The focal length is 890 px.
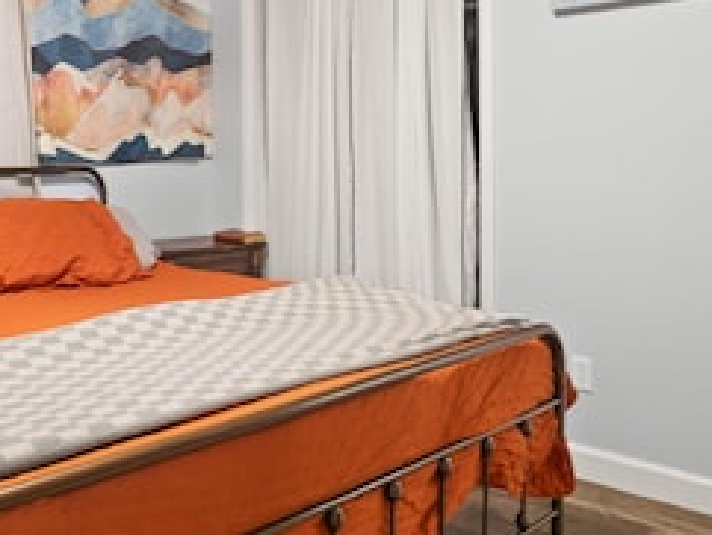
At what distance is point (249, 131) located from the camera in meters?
4.10

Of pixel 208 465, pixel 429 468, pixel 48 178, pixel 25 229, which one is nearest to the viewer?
pixel 208 465

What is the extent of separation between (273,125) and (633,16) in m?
1.69

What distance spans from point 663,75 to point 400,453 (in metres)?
1.70

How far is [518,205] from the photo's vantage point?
3299mm

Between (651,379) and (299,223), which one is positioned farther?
(299,223)

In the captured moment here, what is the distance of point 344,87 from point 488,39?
0.72 m

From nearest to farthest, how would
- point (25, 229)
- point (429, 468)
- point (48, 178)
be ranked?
point (429, 468) → point (25, 229) → point (48, 178)

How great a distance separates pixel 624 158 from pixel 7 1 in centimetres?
234

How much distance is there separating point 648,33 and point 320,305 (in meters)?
1.46

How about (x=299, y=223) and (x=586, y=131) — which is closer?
(x=586, y=131)

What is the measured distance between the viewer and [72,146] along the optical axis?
361 centimetres

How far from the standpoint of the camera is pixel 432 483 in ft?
6.51

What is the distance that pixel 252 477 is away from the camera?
151 cm

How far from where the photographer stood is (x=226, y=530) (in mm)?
1480

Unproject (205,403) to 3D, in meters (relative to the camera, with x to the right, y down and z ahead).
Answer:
(-0.26, 0.22, 1.51)

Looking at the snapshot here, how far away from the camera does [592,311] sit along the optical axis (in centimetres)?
318

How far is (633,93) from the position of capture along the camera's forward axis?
298cm

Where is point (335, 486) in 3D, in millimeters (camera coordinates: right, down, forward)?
(-49, 389, 1690)

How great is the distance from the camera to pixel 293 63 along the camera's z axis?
3.91 meters

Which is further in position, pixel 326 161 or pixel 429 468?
pixel 326 161

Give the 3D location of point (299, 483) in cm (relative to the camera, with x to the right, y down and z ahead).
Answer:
(-11, 37, 160)

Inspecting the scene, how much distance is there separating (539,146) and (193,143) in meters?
1.71
